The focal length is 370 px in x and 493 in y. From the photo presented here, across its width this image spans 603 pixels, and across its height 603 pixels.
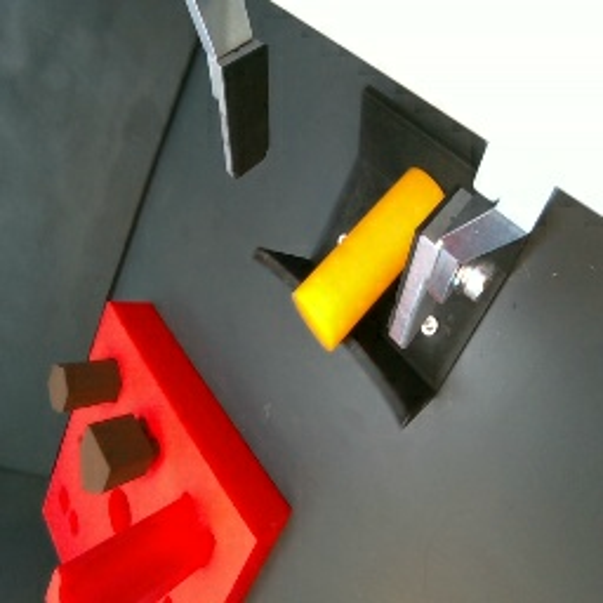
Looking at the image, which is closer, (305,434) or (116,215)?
(305,434)

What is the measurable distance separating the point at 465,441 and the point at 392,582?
9.6cm

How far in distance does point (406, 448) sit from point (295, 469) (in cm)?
9.5

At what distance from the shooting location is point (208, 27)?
11.8 centimetres

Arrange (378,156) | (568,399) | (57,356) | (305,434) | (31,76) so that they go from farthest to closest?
(57,356), (31,76), (305,434), (378,156), (568,399)

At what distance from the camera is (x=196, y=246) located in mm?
370

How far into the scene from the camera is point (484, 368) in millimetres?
233

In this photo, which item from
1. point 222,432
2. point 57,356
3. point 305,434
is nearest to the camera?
point 305,434

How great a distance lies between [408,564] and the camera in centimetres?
25.7

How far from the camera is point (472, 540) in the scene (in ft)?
0.77

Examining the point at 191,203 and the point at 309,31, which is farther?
the point at 191,203

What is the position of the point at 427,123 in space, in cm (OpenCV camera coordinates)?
(9.2, -9.3, 25.3)

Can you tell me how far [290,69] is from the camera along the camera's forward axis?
312 mm

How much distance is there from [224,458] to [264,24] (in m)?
0.29

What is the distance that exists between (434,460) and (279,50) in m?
0.28

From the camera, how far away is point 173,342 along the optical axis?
37.7 cm

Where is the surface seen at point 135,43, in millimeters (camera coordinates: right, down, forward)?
(-154, -189, 353)

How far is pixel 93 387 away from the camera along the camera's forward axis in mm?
329

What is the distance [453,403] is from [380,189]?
0.12 meters

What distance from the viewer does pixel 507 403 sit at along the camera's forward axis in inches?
8.90

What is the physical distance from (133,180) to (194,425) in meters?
0.22

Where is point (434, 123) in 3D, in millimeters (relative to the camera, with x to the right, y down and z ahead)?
(96, -92, 250)

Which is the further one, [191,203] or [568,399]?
[191,203]
